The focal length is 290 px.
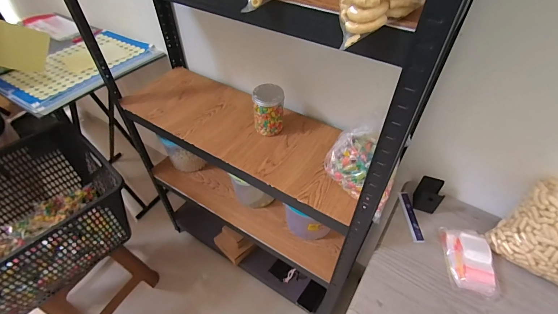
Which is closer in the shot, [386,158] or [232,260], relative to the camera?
[386,158]

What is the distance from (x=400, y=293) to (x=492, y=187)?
38.3 cm

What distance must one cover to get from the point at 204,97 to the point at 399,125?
766 mm

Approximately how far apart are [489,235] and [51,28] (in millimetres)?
1846

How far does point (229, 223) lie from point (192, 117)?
42.9cm

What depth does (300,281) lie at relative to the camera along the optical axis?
1338 millimetres

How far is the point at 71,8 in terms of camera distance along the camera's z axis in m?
0.755

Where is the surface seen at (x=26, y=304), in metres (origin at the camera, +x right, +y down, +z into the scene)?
(-0.763, 0.445, 0.876)

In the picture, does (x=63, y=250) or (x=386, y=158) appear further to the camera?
(x=63, y=250)

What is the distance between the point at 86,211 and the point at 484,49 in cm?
106.9

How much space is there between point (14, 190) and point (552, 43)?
64.56 inches

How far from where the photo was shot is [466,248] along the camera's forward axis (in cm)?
70.4

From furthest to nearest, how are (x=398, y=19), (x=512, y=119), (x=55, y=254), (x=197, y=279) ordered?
(x=197, y=279)
(x=55, y=254)
(x=512, y=119)
(x=398, y=19)

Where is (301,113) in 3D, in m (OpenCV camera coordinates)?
(0.077, -0.148, 0.974)

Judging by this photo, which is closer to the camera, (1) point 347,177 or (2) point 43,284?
(1) point 347,177

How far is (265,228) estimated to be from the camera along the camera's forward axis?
1085mm

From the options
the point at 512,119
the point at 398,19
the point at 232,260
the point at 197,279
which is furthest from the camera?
the point at 197,279

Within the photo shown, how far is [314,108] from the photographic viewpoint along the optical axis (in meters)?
0.953

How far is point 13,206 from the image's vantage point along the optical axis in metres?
1.075

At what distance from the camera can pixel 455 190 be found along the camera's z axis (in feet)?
2.733

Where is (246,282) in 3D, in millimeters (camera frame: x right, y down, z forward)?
(-156, 603, 1395)

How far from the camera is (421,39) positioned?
0.349m

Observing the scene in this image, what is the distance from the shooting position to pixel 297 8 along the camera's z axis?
0.412 meters
